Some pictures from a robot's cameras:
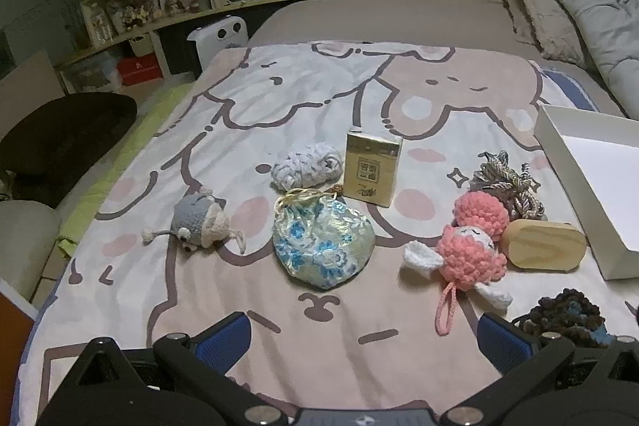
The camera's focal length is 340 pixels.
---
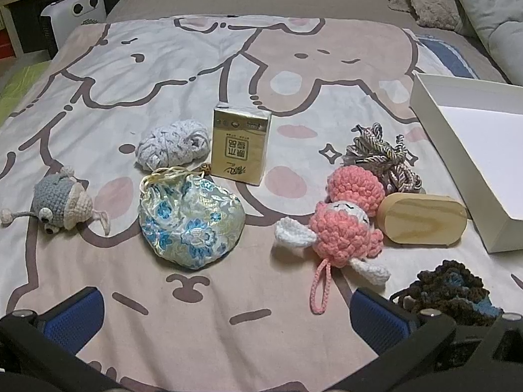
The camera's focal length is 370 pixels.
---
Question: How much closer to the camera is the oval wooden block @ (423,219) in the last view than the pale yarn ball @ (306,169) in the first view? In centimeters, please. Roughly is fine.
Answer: 6 centimeters.

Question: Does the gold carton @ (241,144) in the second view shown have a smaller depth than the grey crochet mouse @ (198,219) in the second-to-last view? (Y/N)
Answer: N.

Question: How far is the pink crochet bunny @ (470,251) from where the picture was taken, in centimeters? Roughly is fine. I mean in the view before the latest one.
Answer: Around 27 centimeters.

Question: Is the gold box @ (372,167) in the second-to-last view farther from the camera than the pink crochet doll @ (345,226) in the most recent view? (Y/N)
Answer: Y.

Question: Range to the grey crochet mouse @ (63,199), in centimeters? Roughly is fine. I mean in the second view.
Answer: Around 32 centimeters.

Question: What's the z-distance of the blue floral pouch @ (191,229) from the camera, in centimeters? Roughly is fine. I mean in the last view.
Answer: Around 31 centimeters.

